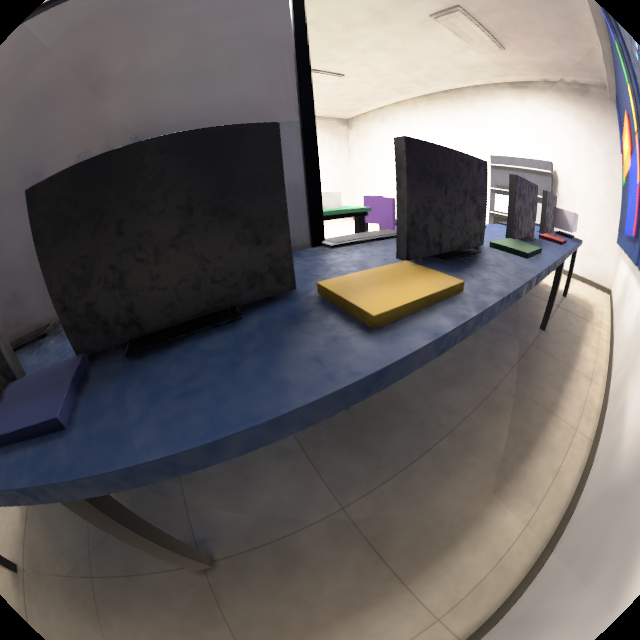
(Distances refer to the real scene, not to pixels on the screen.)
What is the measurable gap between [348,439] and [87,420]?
1.041 meters

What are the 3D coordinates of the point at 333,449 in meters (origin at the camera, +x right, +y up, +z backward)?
(0.061, -0.585, -1.046)

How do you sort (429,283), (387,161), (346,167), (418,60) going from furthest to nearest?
(346,167), (387,161), (418,60), (429,283)

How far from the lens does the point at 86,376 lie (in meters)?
0.375

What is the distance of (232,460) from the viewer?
1.002 m

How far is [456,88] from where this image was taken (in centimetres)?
308.8

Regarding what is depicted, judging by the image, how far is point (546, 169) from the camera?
7.769 ft

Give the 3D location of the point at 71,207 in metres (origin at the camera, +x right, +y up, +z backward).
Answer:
(-0.501, 0.227, -0.298)

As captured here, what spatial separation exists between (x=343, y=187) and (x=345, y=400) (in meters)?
8.092

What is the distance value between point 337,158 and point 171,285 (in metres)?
7.919

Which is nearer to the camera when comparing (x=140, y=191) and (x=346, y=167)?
(x=140, y=191)

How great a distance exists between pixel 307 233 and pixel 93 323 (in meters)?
0.884

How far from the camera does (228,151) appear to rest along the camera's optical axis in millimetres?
427

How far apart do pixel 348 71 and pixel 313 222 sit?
455.0 centimetres

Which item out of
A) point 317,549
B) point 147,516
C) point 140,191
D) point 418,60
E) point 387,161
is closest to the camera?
point 140,191

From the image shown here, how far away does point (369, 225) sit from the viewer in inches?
260.88

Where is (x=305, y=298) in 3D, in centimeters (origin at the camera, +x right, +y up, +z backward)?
(-3.5, 5.2, -61.8)

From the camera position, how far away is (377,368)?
372 millimetres

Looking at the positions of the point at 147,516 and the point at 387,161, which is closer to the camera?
the point at 147,516

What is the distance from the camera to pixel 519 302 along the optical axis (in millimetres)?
2122

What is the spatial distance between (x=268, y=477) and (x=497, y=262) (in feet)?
4.260

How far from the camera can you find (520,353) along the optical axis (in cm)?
144.4

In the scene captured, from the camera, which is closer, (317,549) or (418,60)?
(317,549)
